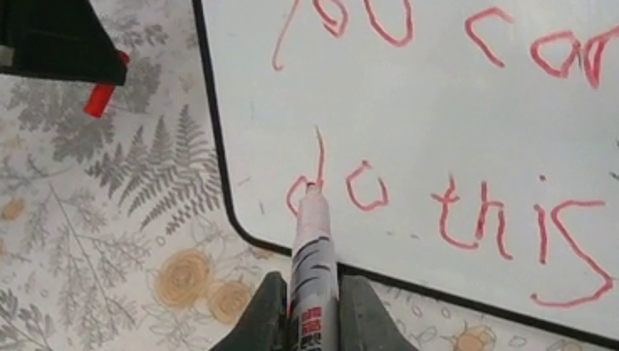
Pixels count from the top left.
> Can you see whether the surface at (240, 240) or the marker at (307, 240) is farther from the camera?
Options: the surface at (240, 240) | the marker at (307, 240)
the surface at (240, 240)
> What's the depth to the surface at (244, 44)?
Options: 35.6 centimeters | 60.7 centimeters | 103.4 centimeters | 176.3 centimeters
35.6 centimeters
> how far away is the surface at (56, 281) from the camera in this shot
Options: 11.5 centimeters | 23.6 centimeters | 5.6 centimeters | 48.6 centimeters
48.6 centimeters
> I'd like the distance from the camera to the surface at (327, 162).
Options: 35.5 centimeters | 9.3 centimeters | 18.2 centimeters | 69.6 centimeters
35.5 centimeters
> At what distance from the camera does the surface at (504, 14) appear?
Options: 27.6 centimeters | 83.5 centimeters | 48.0 centimeters | 15.8 centimeters
27.6 centimeters
